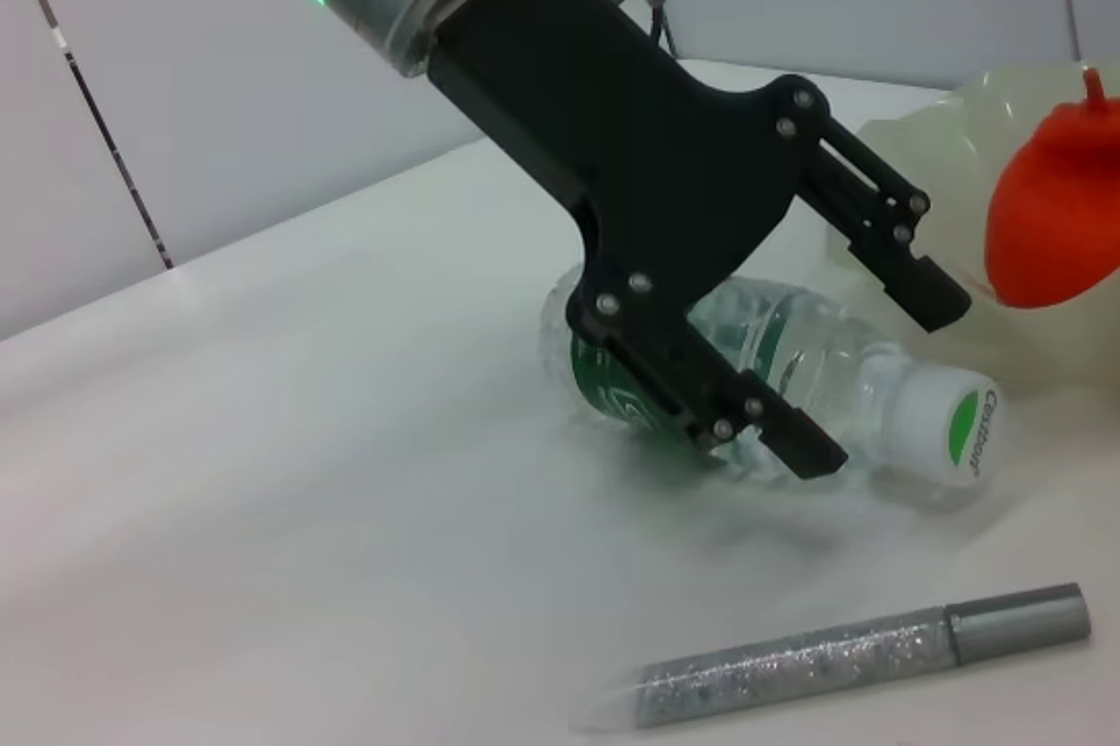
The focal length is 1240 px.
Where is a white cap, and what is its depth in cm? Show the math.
Position in the image: (943, 427)
Endpoints: (889, 410), (997, 437)
Span in pixels = √((997 - 889)² + (437 - 410)²) = 111 px
True span ≈ 3.0 cm
Distance = focal length · true span / span in pixels = 1240 · 3.0 / 111 = 33.5 cm
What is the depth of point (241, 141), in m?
0.845
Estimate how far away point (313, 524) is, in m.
0.461
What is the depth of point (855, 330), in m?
0.376
